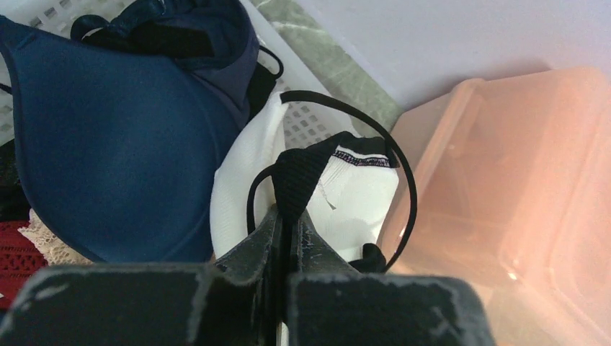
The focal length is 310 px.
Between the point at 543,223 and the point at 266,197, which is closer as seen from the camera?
the point at 266,197

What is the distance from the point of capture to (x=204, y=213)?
0.198 meters

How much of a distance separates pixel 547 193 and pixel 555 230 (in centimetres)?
2.5

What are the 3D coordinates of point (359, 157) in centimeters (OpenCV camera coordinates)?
(3.0, -1.0, 17.0)

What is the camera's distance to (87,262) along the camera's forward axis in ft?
0.610

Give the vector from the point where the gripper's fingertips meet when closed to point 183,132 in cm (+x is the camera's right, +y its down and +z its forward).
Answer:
(-7.2, -4.4, 5.0)

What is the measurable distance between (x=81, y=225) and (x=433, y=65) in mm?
349

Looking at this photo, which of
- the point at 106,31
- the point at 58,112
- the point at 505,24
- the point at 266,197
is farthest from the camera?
the point at 505,24

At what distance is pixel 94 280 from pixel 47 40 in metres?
0.192

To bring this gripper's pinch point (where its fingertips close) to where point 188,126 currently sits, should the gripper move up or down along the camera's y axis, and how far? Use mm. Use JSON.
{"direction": "up", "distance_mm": 49}

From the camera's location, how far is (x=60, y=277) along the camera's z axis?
3.4 cm

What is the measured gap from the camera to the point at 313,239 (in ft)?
0.324

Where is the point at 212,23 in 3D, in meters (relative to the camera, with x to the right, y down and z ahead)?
(-0.063, -0.104, 0.212)

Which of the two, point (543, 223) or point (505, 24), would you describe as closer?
point (543, 223)

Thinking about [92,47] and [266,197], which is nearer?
[266,197]

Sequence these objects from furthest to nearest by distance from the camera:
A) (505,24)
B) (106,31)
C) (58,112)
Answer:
(505,24)
(106,31)
(58,112)

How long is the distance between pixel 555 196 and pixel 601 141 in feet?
0.218

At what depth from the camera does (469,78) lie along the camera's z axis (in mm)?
330

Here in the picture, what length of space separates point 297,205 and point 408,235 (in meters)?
0.166

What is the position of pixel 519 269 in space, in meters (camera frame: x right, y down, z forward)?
(0.138, 0.061, 0.198)

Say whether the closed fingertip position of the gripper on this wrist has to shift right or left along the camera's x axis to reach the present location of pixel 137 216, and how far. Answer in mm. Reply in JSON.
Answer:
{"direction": "left", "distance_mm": 90}

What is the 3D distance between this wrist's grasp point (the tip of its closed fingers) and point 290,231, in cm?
4.2

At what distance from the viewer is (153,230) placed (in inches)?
7.08

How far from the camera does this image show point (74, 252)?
0.182 m

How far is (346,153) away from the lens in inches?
6.49

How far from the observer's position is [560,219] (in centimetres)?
20.9

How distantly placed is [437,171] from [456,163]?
17 mm
